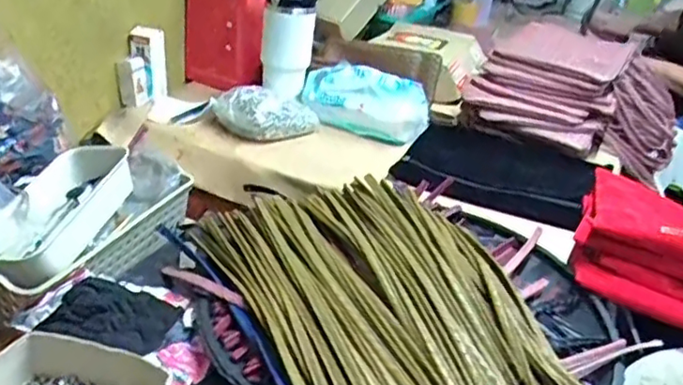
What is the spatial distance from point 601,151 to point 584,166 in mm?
80

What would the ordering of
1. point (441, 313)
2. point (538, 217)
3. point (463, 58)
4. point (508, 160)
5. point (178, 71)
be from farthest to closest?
1. point (463, 58)
2. point (178, 71)
3. point (508, 160)
4. point (538, 217)
5. point (441, 313)

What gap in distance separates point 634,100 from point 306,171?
2.101 feet

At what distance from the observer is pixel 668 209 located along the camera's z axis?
83.6 cm

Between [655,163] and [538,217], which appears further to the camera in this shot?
[655,163]

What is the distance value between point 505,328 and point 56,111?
23.30 inches

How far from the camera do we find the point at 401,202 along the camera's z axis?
2.458 feet

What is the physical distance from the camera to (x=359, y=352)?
0.563 meters

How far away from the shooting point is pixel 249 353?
23.74 inches

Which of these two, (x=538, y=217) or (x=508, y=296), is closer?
(x=508, y=296)

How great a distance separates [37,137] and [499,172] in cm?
68.9

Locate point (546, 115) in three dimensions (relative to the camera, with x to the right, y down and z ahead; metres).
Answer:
(0.341, -0.129, 1.060)

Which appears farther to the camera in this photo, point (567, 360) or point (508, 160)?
point (508, 160)

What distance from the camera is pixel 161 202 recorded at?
0.783m

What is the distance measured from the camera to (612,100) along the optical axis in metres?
1.102

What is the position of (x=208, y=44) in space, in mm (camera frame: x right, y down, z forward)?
(-248, -276, 1190)

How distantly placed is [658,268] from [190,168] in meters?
0.664

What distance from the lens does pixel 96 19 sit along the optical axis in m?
0.995

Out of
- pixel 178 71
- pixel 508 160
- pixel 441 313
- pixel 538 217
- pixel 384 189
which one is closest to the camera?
pixel 441 313

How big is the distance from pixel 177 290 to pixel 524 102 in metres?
0.668

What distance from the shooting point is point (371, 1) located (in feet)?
4.564

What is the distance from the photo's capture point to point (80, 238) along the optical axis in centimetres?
70.3

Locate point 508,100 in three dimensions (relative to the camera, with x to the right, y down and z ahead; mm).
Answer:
(286, -159, 1094)
